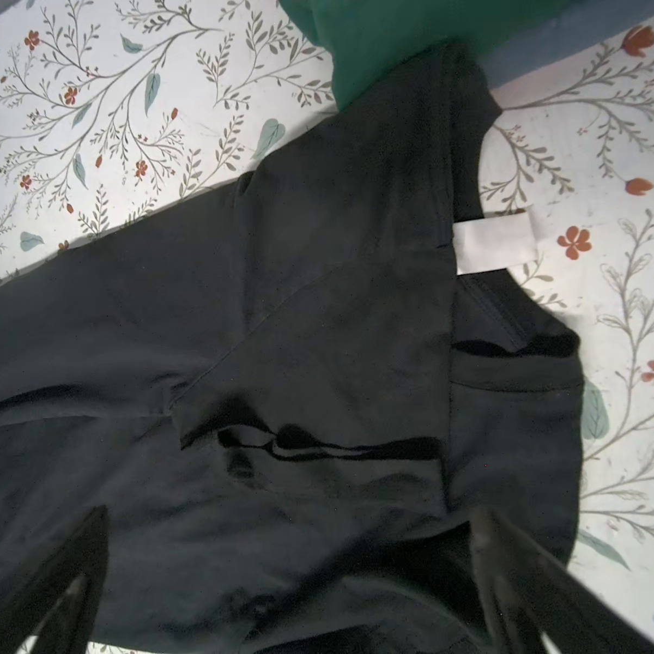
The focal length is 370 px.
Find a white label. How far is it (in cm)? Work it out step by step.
Location: (496, 243)
Edges: (489, 217), (498, 269)
Size in the image = sqrt((498 - 489)**2 + (269 - 217)**2) = 53 px
Actual size ~ 3.1 cm
Depth = focal length * actual size / size in the image = 370 * 3.1 / 53 = 21.6 cm
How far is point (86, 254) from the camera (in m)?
0.321
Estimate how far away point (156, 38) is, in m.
0.305
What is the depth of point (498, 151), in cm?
22.4
